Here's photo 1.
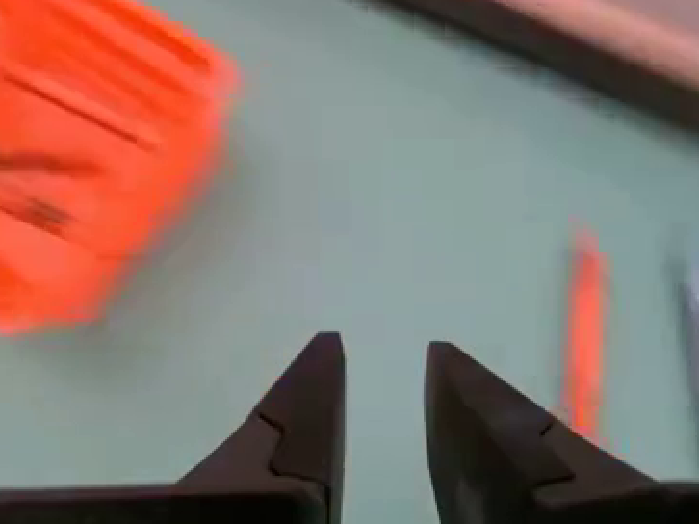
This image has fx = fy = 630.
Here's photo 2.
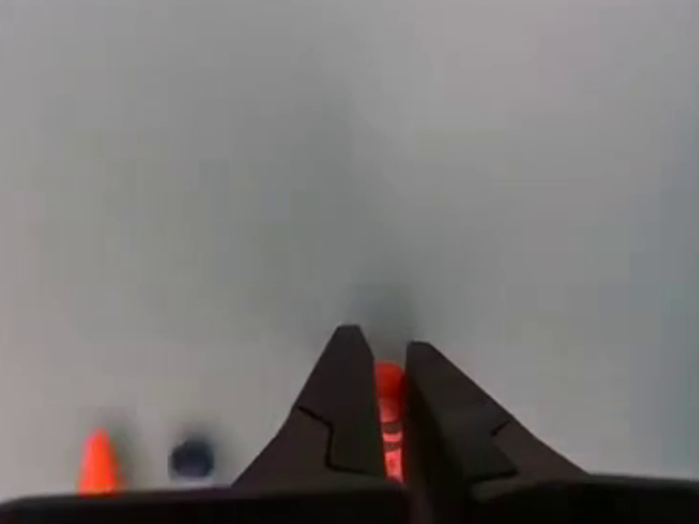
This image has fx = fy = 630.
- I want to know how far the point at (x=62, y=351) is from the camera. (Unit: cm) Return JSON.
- {"result_cm": 11.6}
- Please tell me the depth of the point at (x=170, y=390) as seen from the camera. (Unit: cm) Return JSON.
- {"result_cm": 11.9}
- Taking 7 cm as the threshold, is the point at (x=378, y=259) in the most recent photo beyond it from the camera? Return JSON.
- {"result": true}
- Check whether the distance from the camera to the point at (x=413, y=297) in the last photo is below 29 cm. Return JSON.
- {"result": true}
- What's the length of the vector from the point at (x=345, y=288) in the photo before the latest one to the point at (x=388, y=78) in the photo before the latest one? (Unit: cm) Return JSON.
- {"result_cm": 9.7}
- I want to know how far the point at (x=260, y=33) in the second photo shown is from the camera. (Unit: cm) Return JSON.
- {"result_cm": 10.1}
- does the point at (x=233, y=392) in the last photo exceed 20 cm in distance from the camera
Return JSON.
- {"result": false}
